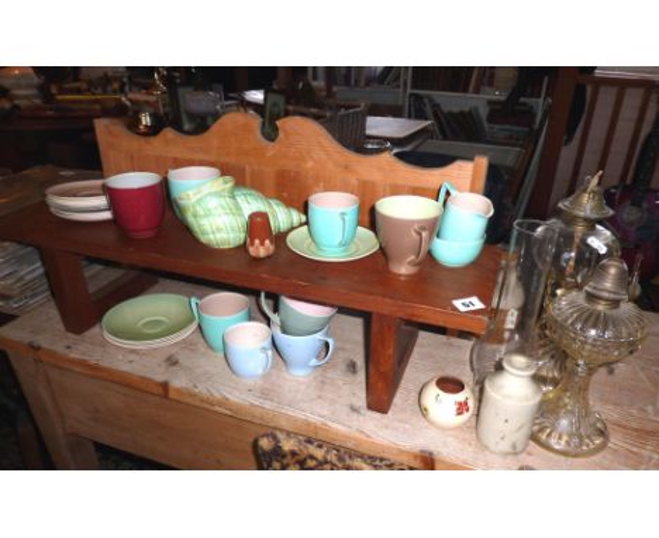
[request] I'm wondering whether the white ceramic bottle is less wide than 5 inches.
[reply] Yep
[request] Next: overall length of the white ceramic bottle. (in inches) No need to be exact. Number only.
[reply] 5
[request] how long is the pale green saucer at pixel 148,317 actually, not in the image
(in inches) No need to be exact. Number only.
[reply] 6
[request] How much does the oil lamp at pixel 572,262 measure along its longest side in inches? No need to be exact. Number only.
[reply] 12
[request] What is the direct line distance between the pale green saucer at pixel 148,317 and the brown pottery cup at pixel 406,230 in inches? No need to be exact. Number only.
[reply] 20
